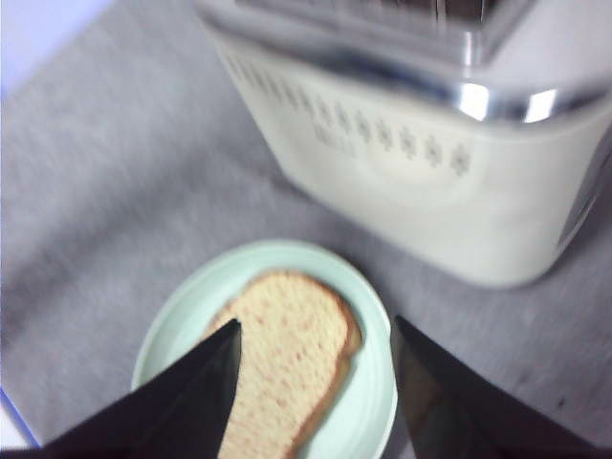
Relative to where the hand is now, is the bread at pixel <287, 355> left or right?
With respect to the fingers, the bread at pixel <287, 355> is located on the left.
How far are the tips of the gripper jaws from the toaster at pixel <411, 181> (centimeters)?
Measured from the fingertips, the toaster at pixel <411, 181> is 14.1 centimeters away.
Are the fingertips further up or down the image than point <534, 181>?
The fingertips are further down in the image.
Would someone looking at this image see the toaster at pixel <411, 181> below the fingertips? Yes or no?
No.
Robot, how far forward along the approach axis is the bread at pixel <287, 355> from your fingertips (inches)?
Only counting the approach direction, the bread at pixel <287, 355> is forward of the fingertip plane by 5.8 inches.
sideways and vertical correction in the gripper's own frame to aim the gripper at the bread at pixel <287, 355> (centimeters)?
The alignment correction needed for the bread at pixel <287, 355> in the gripper's frame is 1.9 centimeters to the left and 12.3 centimeters down.
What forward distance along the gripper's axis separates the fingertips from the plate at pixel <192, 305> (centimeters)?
Measured along the approach axis, the fingertips are short of the plate at pixel <192, 305> by 20.6 centimeters.
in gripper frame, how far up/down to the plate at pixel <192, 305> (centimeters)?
The up/down offset of the plate at pixel <192, 305> from the tool axis, in the gripper's frame, is 11.7 centimeters down.
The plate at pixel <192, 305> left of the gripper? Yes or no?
yes
